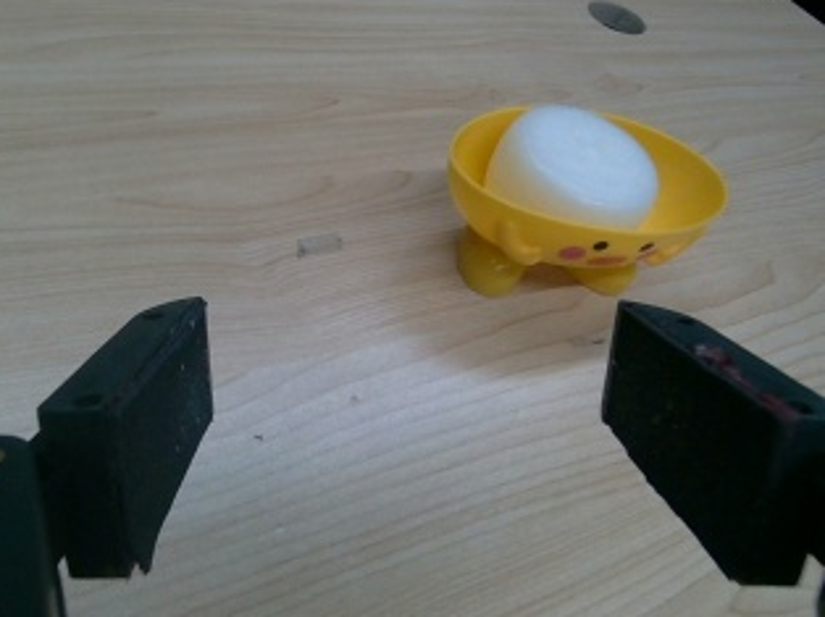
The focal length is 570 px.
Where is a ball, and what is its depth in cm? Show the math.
Pixel: (574, 166)
Endpoints: (501, 144), (658, 187)
Size in pixels = sqrt((658 - 501)^2 + (187 - 144)^2) = 163 px
Physical size: about 6.4 cm
Distance = focal length * physical size / size in pixels = 570 * 6.4 / 163 = 22.4 cm
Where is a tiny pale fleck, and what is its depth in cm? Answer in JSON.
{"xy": [319, 245], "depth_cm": 25.3}
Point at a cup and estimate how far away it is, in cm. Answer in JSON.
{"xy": [534, 234], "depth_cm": 21.6}
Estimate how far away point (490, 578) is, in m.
0.185
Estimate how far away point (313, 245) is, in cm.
25.3
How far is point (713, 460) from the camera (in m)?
0.074
